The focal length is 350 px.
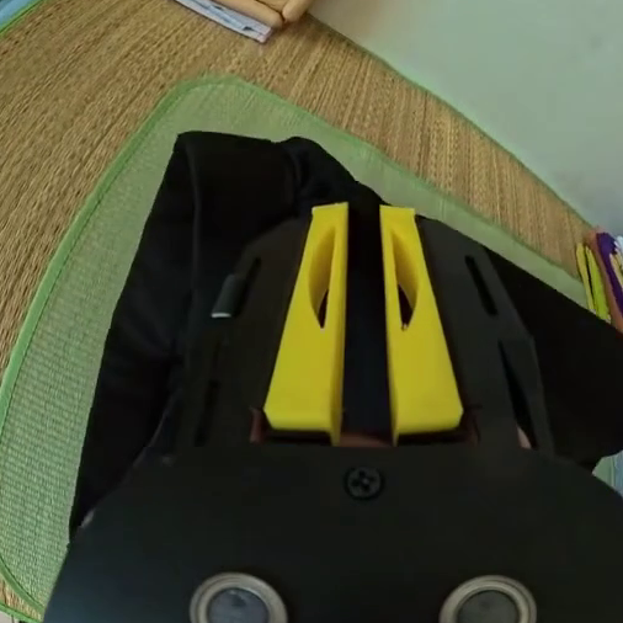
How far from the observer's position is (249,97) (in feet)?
1.779

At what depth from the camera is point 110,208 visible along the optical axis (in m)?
0.423

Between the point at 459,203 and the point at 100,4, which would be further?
the point at 459,203

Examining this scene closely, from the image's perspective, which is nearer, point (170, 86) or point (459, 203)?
point (170, 86)

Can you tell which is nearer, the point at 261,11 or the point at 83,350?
the point at 83,350

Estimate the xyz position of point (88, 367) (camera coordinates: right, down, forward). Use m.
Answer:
(-0.271, 0.081, 0.384)

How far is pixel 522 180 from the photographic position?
0.902 metres

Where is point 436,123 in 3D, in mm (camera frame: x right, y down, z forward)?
(320, -478, 760)

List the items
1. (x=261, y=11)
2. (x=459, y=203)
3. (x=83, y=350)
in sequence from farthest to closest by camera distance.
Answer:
(x=459, y=203) > (x=261, y=11) > (x=83, y=350)

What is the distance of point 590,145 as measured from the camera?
0.760 metres

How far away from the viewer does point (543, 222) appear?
91.2cm

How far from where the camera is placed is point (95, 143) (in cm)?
41.9

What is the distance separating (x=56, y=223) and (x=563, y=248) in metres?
1.300

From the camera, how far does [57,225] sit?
388 mm

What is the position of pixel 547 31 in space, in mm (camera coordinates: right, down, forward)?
(550, -633, 496)

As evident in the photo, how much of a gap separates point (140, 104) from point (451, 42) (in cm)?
72.3

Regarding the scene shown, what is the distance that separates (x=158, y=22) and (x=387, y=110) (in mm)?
540

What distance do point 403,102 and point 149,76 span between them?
0.587 metres

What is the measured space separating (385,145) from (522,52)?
0.456m

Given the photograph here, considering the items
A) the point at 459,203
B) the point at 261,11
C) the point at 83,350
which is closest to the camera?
the point at 83,350

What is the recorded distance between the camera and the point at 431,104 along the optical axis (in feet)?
2.529

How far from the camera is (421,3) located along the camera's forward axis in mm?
541

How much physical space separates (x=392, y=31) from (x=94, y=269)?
2.673ft
